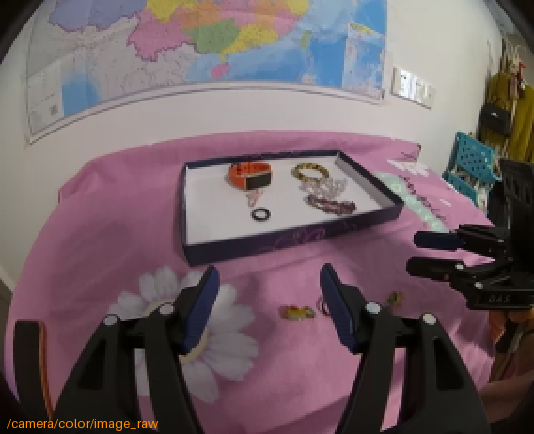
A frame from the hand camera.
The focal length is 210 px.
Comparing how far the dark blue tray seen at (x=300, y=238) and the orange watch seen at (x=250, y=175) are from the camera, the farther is the orange watch.
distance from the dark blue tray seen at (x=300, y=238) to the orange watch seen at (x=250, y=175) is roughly 125 millimetres
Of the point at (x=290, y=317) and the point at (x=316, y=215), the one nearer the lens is the point at (x=290, y=317).
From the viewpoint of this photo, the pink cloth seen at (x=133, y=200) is 271 millimetres away.
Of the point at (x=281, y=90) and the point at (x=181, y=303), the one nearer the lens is the point at (x=181, y=303).
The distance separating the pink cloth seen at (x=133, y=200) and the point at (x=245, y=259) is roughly 209 millimetres.
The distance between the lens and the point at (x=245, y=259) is 206 millimetres.
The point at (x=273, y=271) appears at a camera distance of 198 millimetres.
